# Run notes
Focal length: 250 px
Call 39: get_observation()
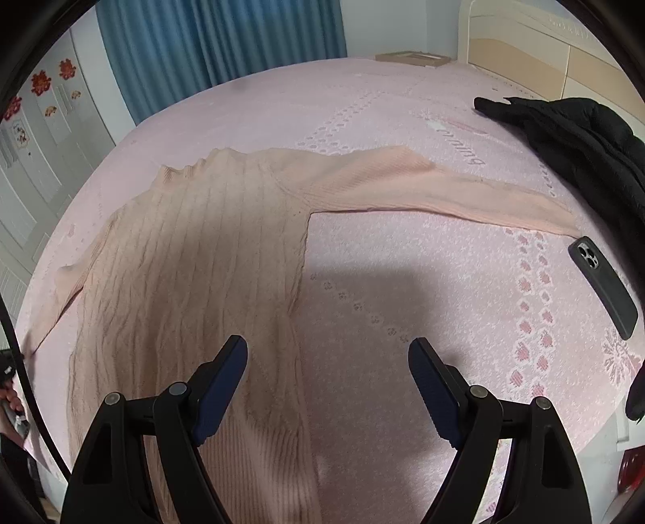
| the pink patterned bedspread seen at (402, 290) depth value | 7.8 inches. |
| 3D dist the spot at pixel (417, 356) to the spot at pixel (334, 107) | 21.4 inches. |
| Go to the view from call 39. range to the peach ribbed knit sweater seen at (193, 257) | 9.6 inches. |
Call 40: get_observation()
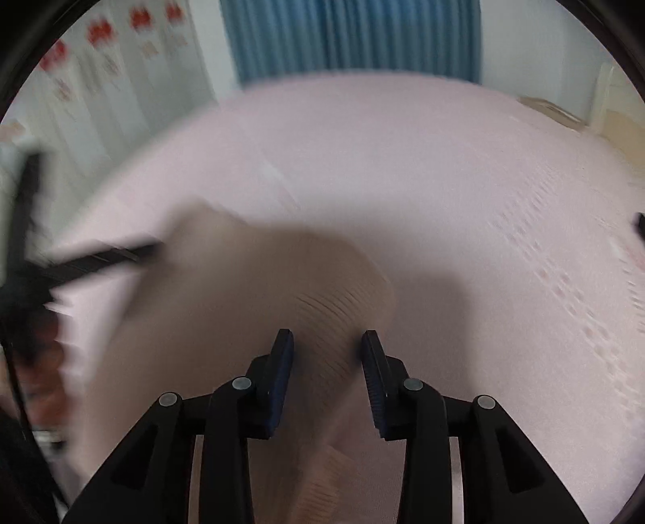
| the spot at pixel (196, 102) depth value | 60.0 inches. |
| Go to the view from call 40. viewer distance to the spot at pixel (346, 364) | 4.4 inches. |
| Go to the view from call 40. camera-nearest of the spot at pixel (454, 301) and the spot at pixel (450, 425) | The spot at pixel (450, 425). |
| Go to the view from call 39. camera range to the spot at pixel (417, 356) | 4.1 inches. |
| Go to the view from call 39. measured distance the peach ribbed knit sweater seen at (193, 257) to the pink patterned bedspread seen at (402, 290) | 8.4 inches. |
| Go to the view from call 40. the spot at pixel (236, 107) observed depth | 30.0 inches. |
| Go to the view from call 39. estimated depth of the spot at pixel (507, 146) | 13.1 inches. |
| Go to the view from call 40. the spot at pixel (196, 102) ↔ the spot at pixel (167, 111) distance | 14.2 inches. |
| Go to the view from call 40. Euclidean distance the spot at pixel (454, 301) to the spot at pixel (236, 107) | 39.3 inches. |
